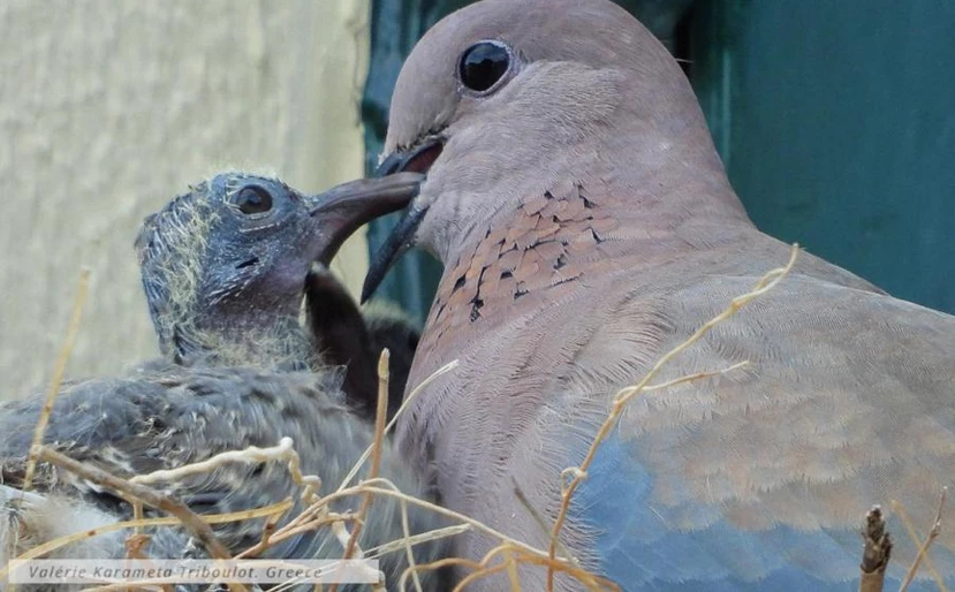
(1) Camera distance of the thin stick at column 57, row 376? Roughly is fine. Write numbers in words.
Solution: fifty-one centimetres
(2) How much distance separates the camera from the spot at column 207, row 206? Roughly is fine. Write numbers in words.
Solution: seventy-four centimetres
(3) Which is nearest the camera out of the spot at column 529, row 160 and the spot at column 817, row 353?
Solution: the spot at column 817, row 353
(4) Please report the distance between the lens and the spot at column 229, row 320. Roughly is fine. Write numbers in words.
Solution: seventy-three centimetres
